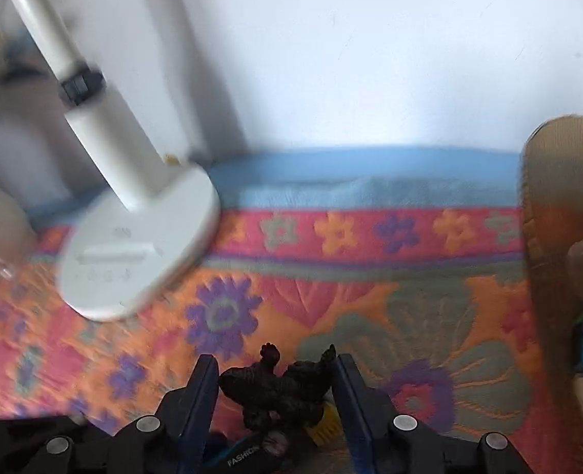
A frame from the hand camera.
Pixel column 212, row 381 sits 3.9 inches from the camera.
Comparing how far pixel column 56, row 349 and pixel column 474, row 111 are from the camera, the nearer is pixel column 56, row 349.
Of pixel column 179, row 140 and pixel column 113, row 351, the shallower in depth is pixel column 113, row 351.
